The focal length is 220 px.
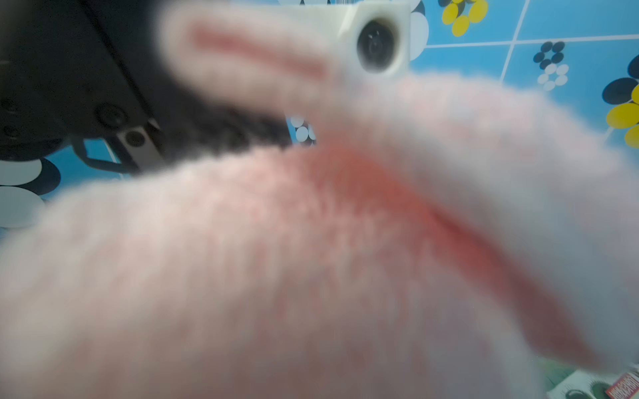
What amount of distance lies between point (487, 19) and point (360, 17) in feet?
1.486

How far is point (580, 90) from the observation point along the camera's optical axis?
361mm

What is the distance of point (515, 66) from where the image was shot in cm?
39.7

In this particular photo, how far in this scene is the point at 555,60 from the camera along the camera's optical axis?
366 millimetres

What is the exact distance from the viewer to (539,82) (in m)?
0.385

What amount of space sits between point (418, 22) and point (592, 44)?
10.82 inches

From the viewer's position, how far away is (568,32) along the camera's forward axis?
1.146 ft

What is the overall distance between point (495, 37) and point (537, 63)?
0.082 meters

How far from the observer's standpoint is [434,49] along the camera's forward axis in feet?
1.512

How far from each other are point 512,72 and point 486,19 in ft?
0.332

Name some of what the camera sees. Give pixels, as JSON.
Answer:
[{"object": "cloth", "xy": [311, 259]}]

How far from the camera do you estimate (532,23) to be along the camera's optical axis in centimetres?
36.8

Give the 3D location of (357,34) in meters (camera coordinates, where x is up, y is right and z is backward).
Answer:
(0.072, 0.014, -0.107)

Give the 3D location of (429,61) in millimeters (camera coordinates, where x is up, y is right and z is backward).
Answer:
(267, 214, -474)

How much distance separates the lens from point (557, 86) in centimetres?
37.3
